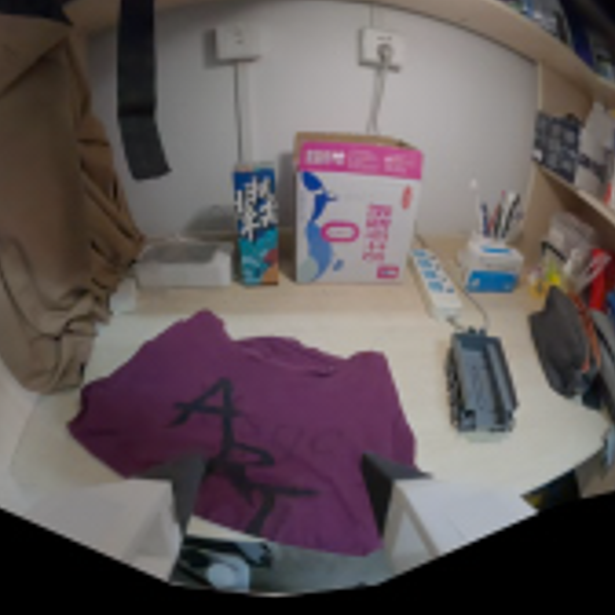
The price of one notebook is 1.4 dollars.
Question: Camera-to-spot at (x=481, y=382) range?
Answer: 43.6 centimeters

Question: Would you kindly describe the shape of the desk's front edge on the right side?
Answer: The desk's front edge on the right side is curved.

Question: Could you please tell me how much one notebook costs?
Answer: 1.4 dollars

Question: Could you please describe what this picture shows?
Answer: A purple T-shirt with black lettering lies on a pale desk in front of two gripper jaws, with boxes, a power strip, a container of pens and a dark grey tray-like object around it.

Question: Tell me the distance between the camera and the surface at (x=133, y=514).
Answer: 6.6 centimeters

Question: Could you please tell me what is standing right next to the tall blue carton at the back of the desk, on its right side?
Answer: A white and pink cardboard box is standing to the right of the tall blue carton.

